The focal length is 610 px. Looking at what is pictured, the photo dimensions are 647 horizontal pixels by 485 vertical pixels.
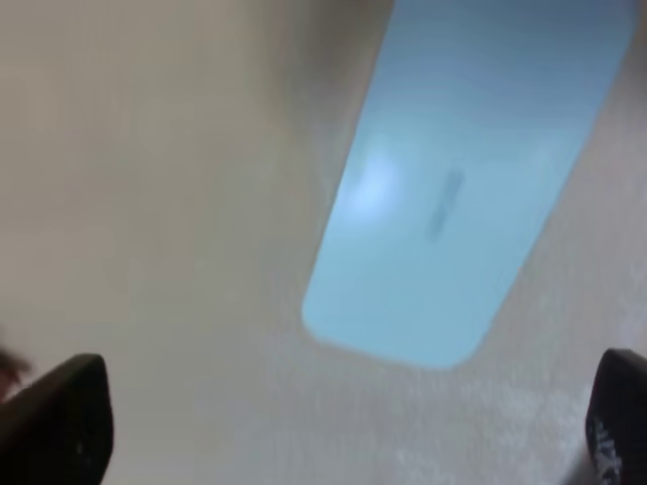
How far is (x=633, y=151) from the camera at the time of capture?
186 millimetres

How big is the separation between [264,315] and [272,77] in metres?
0.090

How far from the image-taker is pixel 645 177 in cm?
18.9

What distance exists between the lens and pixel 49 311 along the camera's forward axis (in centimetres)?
25.0

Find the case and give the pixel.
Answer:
[455,193]

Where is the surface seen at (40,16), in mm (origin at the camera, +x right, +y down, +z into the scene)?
(-89, -71, 197)

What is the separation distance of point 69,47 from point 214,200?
0.220 feet

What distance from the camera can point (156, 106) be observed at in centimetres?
20.5

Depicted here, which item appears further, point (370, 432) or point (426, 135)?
point (370, 432)

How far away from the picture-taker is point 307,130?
20.0cm

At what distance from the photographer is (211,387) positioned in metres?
0.256

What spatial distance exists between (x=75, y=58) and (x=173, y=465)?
18.0 centimetres

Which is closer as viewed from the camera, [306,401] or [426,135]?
[426,135]

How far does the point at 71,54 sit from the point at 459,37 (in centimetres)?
12.3

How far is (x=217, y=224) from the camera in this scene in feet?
0.723

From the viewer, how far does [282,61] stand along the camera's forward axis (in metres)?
0.191

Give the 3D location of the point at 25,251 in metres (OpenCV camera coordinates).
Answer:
(-0.114, 0.005, 0.239)
